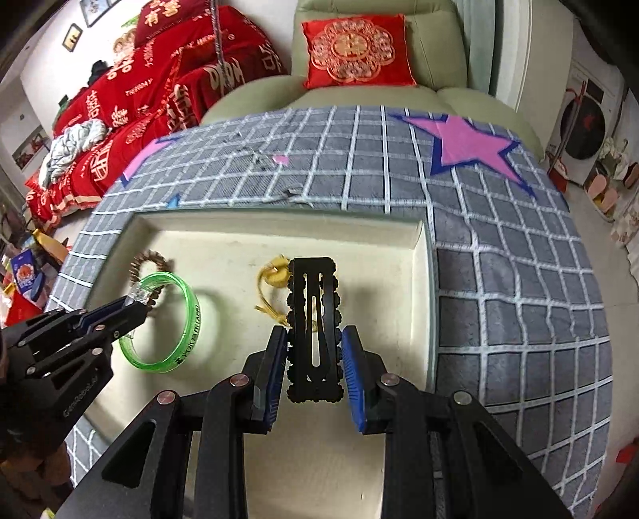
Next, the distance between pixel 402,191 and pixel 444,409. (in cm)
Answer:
20.2 cm
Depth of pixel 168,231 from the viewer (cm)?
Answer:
Depth: 22.8 cm.
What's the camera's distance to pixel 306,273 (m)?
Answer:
It's 0.136 m away.
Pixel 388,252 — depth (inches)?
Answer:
Somewhere near 7.1 in.
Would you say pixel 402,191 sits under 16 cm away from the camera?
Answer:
No.
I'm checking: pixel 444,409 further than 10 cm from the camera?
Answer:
No.
